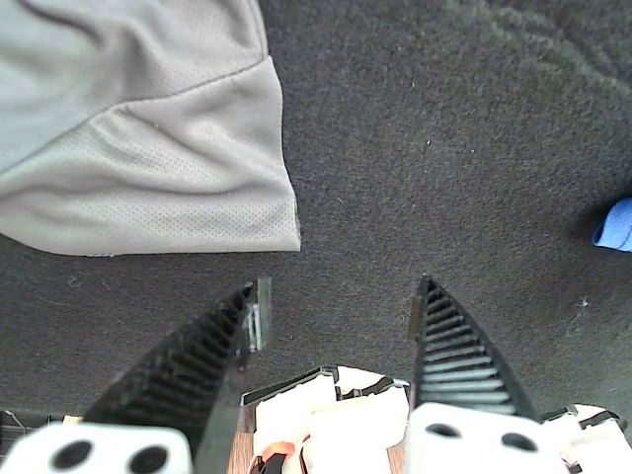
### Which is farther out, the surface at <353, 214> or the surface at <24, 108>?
The surface at <353, 214>

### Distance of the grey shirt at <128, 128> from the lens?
14.9 cm

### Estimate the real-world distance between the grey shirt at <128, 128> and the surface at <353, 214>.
10.5 cm

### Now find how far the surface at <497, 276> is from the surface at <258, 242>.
15.4 cm

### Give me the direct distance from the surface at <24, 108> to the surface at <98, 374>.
18.2 cm

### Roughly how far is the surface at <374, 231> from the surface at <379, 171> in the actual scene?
3.5 cm

